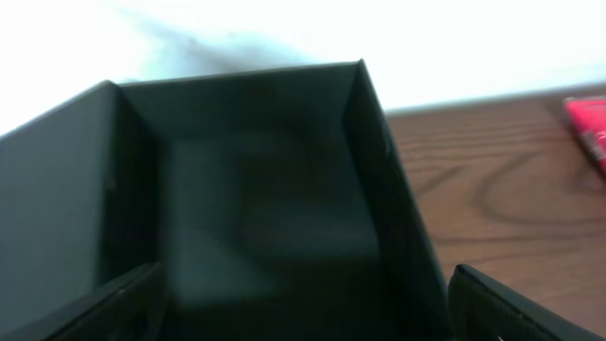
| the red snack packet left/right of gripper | Right |
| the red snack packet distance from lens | 0.303 meters |
